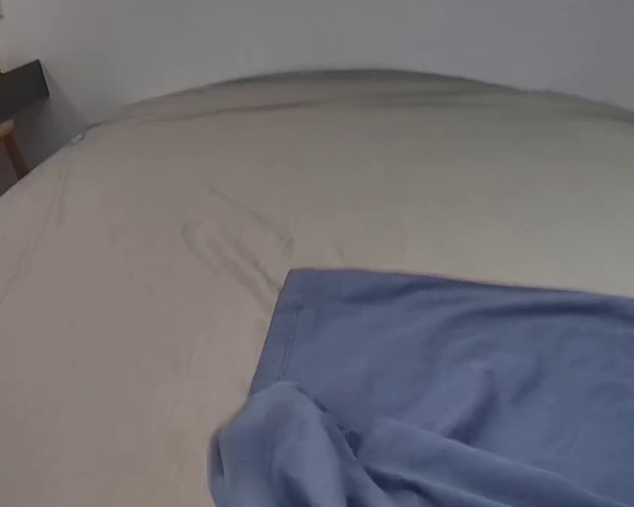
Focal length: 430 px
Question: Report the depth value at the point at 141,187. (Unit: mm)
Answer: 636 millimeters

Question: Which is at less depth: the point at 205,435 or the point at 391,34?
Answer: The point at 205,435

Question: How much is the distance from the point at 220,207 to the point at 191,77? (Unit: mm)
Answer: 905 millimeters

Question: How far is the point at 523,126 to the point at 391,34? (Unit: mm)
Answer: 528 millimeters

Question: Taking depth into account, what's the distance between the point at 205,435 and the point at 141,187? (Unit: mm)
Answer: 481 millimeters

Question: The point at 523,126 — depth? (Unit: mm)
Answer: 819 millimeters

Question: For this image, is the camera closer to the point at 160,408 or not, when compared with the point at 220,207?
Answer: Yes

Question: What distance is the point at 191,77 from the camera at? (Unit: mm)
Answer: 1252 millimeters

